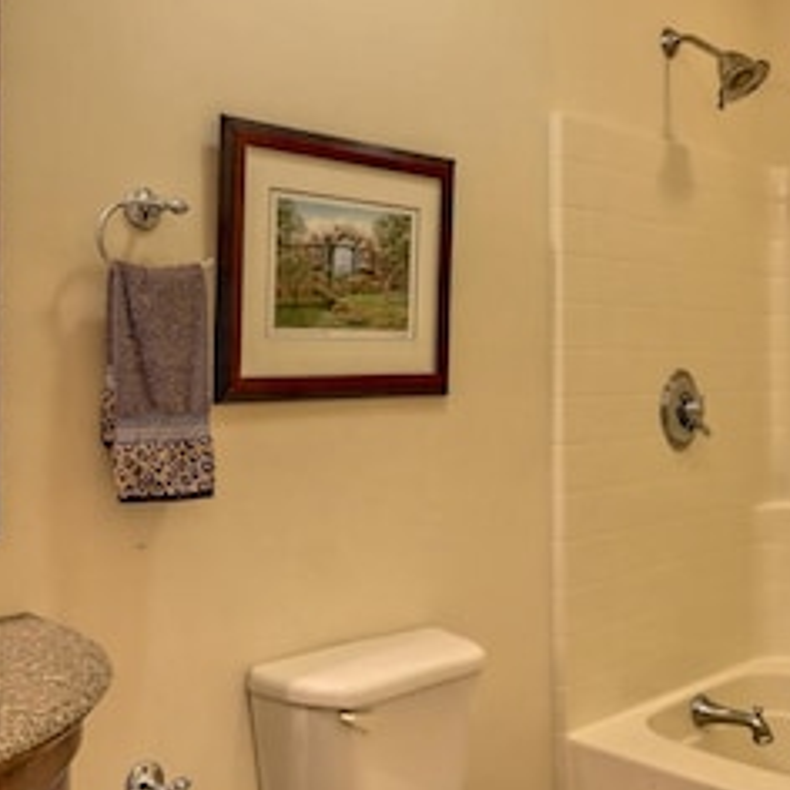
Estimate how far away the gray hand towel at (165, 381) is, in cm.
159.6
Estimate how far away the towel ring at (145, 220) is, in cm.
164.2
